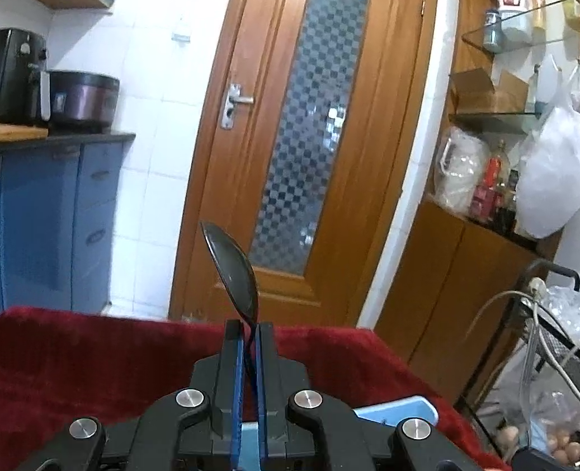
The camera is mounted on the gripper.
Find the distance between the spot at pixel (215, 165) and the camera.
(A) 1.3 m
(B) 0.9 m
A
Answer this for the image: the spot at pixel (357, 263) closer to the camera than the spot at pixel (15, 246)?
(A) Yes
(B) No
B
dist the spot at pixel (432, 410) to the spot at pixel (357, 263)?
(A) 0.7 m
(B) 0.4 m
(C) 1.3 m
C
